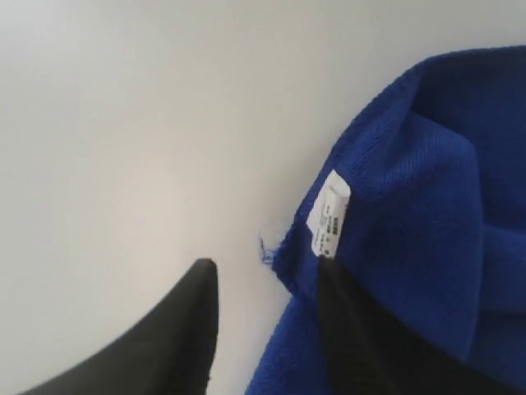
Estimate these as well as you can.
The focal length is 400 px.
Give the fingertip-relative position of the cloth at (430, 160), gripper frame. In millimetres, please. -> right: 63 mm; up: 24 mm; forward: 48 mm
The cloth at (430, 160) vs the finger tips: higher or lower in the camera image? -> higher
